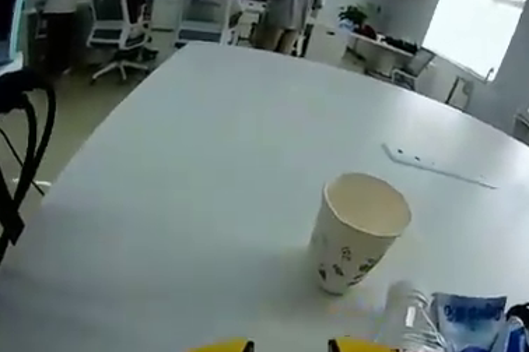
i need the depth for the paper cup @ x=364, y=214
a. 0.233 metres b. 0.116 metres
a
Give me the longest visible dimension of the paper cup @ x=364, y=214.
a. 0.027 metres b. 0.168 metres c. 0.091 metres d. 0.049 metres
c
